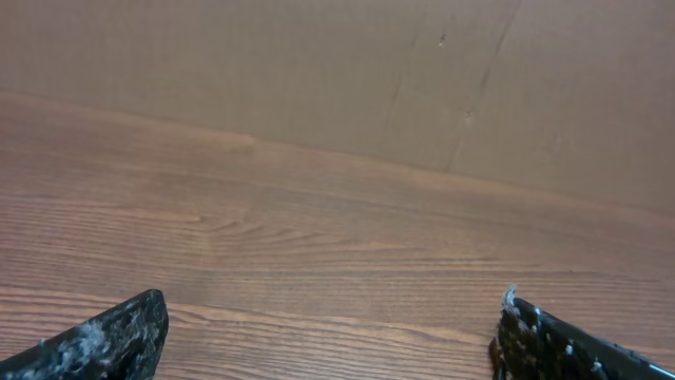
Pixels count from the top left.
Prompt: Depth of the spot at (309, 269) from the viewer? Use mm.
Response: Depth: 353 mm.

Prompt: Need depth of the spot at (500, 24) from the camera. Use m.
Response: That's 0.551 m.

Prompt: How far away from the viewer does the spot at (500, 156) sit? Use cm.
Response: It's 67.0 cm away.

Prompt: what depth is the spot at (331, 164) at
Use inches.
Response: About 22.9 in.

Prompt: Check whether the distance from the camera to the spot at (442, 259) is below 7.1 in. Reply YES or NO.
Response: NO

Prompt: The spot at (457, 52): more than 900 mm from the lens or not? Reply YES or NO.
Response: NO

